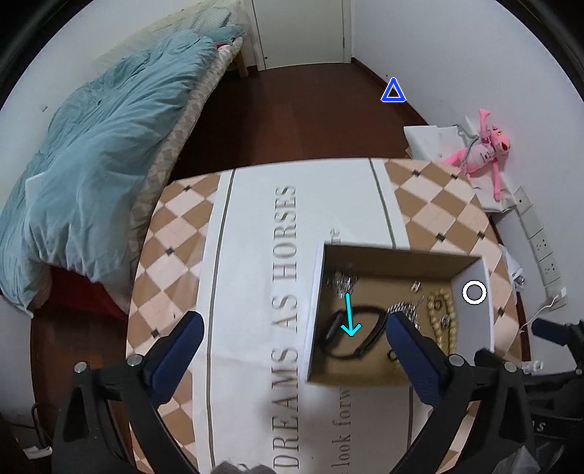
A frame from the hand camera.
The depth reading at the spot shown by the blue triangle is 117.4 cm.
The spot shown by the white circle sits 17.5 cm from the camera.
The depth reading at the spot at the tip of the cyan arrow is 22.1 cm.
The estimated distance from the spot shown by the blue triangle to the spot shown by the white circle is 161.6 cm.
